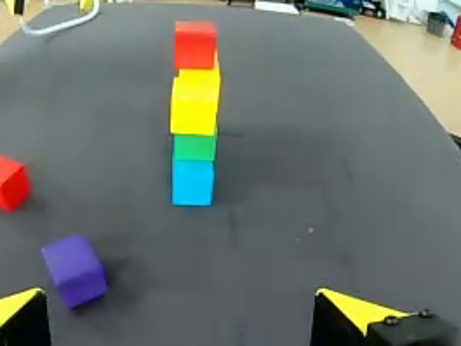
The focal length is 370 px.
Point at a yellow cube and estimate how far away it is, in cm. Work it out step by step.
Pixel: (192, 99)
Endpoints: (192, 135), (196, 83)
Span in the image = √((196 − 192)² + (135 − 83)²) = 52 px
Physical span ≈ 3.6 cm
Distance = focal length × physical span ÷ span in the image = 370 × 3.6 ÷ 52 = 25.6 cm
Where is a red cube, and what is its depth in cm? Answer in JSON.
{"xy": [2, 179], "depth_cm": 25.3}
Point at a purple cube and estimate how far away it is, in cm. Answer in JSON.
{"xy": [75, 270], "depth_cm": 19.5}
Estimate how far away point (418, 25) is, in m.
3.58
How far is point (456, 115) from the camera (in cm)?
195.5
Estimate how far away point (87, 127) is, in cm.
35.7
